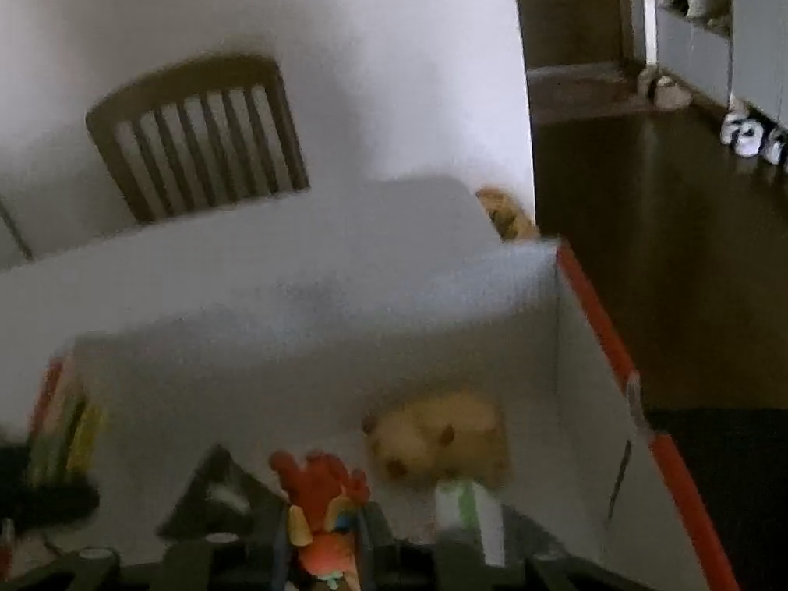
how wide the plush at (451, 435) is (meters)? The plush at (451, 435): about 0.044 m.
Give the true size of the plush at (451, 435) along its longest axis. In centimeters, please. close to 7.3 cm
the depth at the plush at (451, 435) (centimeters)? I'd estimate 28.2 cm.
